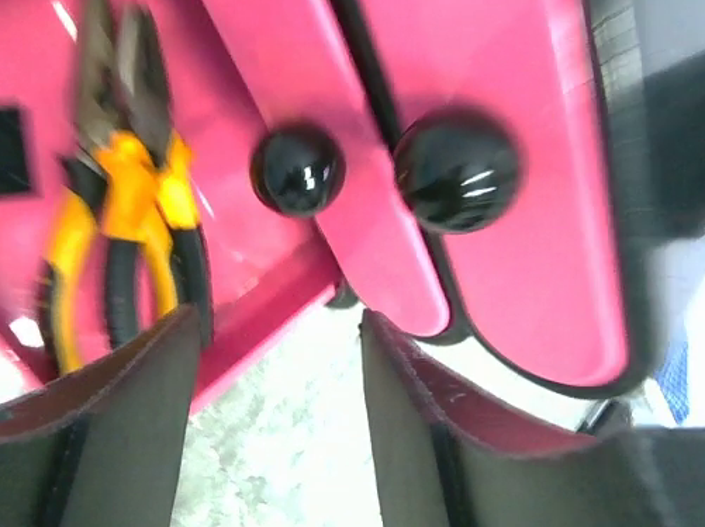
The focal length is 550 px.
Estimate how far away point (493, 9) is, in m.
0.11
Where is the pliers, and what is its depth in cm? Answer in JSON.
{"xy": [130, 194], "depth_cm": 19.2}
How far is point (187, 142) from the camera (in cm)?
24.3
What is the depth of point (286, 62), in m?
0.16
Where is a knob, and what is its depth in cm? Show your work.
Location: (455, 156)
Endpoints: (402, 198), (511, 144)
Apparent size = sqrt((511 - 402)**2 + (198 - 144)**2) = 122 px
True size ~ 2.8 cm
Distance = focal length * true size / apparent size = 550 * 2.8 / 122 = 12.6 cm
